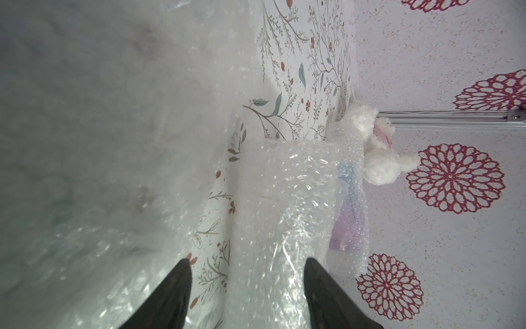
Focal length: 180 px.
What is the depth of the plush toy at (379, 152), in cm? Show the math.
Actual size: about 15.7 cm
Edge pixels: (346, 111), (398, 175)
Size in pixels = sqrt((398 - 346)^2 + (175 - 111)^2) = 82 px
Depth = focal length * actual size / size in pixels = 180 * 15.7 / 82 = 34.5 cm
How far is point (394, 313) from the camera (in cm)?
55.4
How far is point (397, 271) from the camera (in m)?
0.578
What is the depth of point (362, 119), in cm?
36.9
